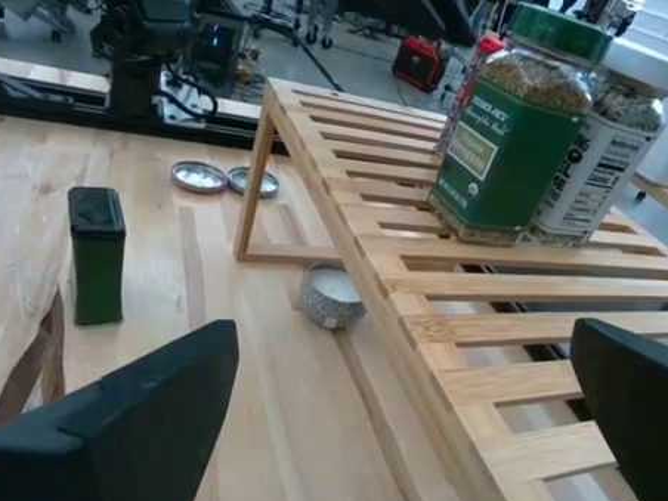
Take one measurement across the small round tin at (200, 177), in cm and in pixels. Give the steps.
Real size ≈ 6.1 cm
Opposite edges: (172, 177), (226, 177)
Size in pixels = 226 - 172 = 54 px
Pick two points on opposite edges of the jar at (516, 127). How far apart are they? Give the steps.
Real size ≈ 5.1 cm
Opposite edges: (468, 102), (564, 153)
Size in pixels = sqrt((564 - 468)^2 + (153 - 102)^2) = 109 px
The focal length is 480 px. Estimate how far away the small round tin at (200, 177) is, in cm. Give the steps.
Depth = focal length * real size / size in pixels = 480 * 6.1 / 54 = 54.2 cm
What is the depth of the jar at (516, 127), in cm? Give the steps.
Depth = focal length * real size / size in pixels = 480 * 5.1 / 109 = 22.5 cm
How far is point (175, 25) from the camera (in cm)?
54.0
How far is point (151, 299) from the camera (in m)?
0.38
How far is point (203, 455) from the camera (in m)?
0.09
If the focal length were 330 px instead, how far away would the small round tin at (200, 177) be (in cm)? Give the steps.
Depth = focal length * real size / size in pixels = 330 * 6.1 / 54 = 37.3 cm
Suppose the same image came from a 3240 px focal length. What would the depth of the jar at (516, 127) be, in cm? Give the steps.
Depth = focal length * real size / size in pixels = 3240 * 5.1 / 109 = 151.6 cm
